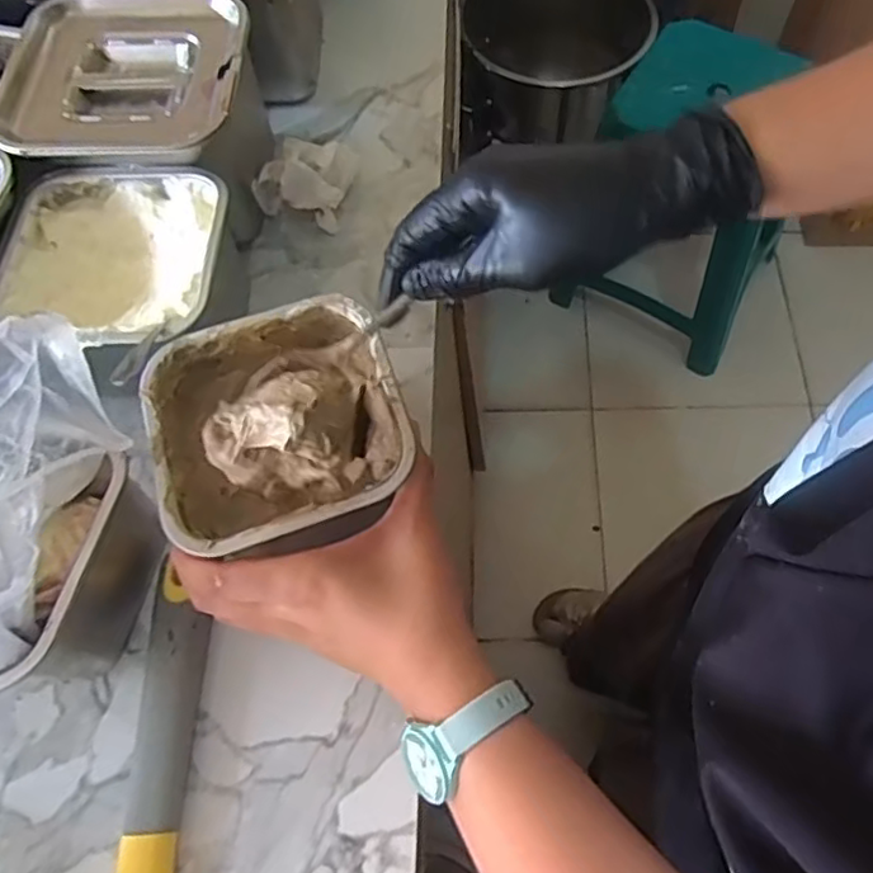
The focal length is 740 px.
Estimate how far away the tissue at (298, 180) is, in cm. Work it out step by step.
Edge pixels: (261, 169), (347, 194)
Physical span ≈ 6.2 cm
Span in the image = sqrt((347 - 261)^2 + (194 - 169)^2) = 90 px
Depth = focal length * physical span / span in the image = 740 * 6.2 / 90 = 51.0 cm
